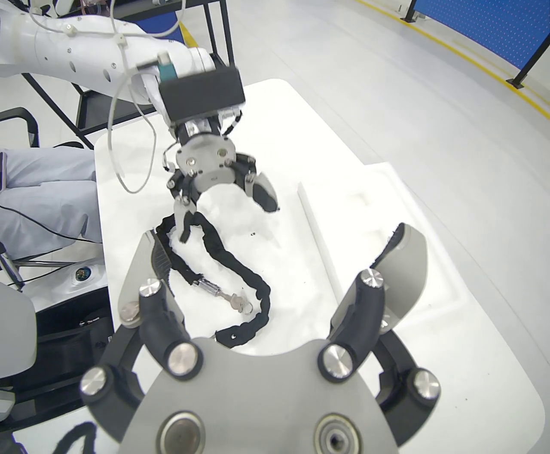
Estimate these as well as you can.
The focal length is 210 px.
How far away does the key at (237, 302) sit from the point where this was shot? No need to be exact. Write numbers in words.

Thirty-six centimetres.

What distance is the surface at (61, 204) from the camera at? No need to be exact. Write numbers in words.

Fifty-four centimetres.

Taking depth into account, what's the distance between the key at (237, 302) and the surface at (181, 126)? No need to be exact. Write numbers in words.

Twenty-nine centimetres.

Along the camera's optical axis, how much farther is the surface at (482, 215) than the surface at (181, 126)? No need to be exact. Write numbers in words.

Eighty centimetres.

Which has the larger distance to the camera, the surface at (392, 408) or the surface at (447, 84)?

The surface at (447, 84).

What distance separates the surface at (214, 230) from the camera? No need to be exact. Write numbers in words.

Forty centimetres.

What's the distance to the surface at (294, 34) from the camera position? No need to be exact. Write numbers in words.

Two hundred seventeen centimetres.

How far is the surface at (482, 215) to the surface at (214, 230)? No need to be exact. Write numbers in words.

One hundred fifty centimetres.

